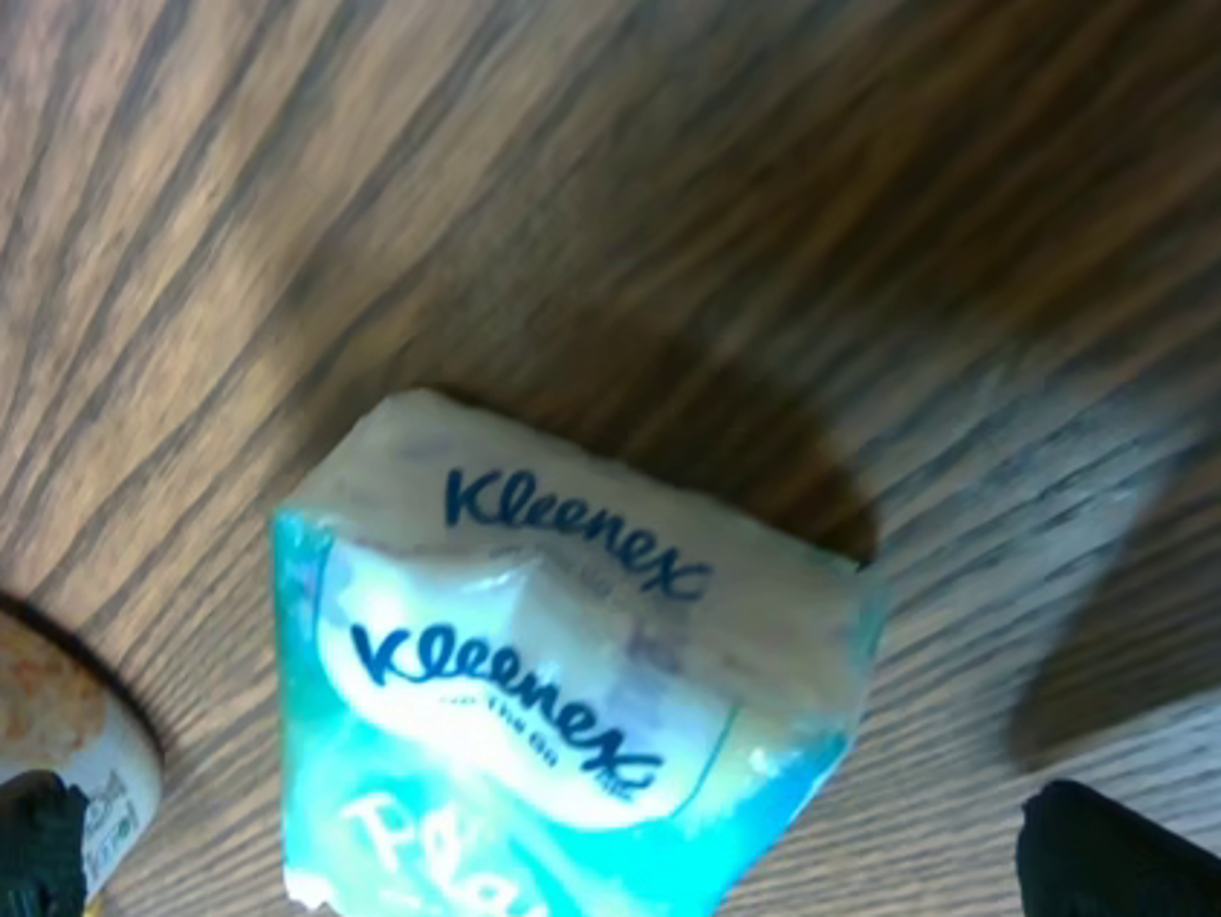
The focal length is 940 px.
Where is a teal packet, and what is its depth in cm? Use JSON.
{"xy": [577, 655], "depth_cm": 7.7}
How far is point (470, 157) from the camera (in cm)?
8.0
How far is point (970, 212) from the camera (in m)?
0.068
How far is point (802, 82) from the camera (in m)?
0.067
